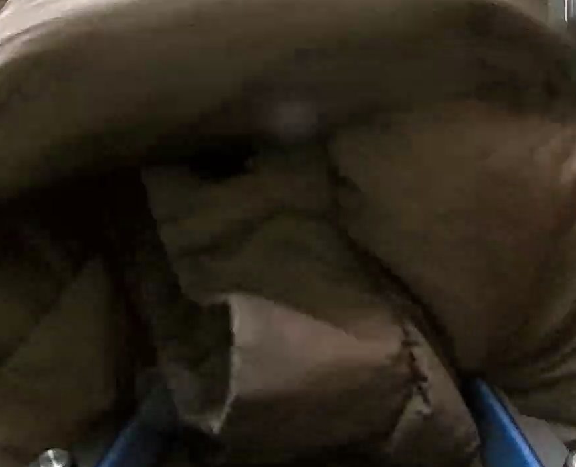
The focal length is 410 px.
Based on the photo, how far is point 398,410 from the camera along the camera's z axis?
0.083 m

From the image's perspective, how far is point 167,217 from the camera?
9.0cm

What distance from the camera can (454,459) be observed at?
0.288 ft

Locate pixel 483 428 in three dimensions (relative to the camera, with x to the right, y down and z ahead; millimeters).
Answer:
(51, 51, 89)

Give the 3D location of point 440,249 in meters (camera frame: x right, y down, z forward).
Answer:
(0.035, 0.003, 0.090)

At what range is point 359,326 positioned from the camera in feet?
0.272

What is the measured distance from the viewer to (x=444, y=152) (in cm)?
9.2

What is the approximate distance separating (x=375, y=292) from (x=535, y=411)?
6.8 cm

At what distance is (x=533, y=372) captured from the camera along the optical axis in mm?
99

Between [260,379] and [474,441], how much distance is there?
6.1cm

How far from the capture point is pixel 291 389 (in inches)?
2.89

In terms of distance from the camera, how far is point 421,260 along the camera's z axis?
0.090m

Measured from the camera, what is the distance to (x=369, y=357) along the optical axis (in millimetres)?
78

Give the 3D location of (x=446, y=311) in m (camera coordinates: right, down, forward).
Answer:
(0.038, 0.018, 0.090)
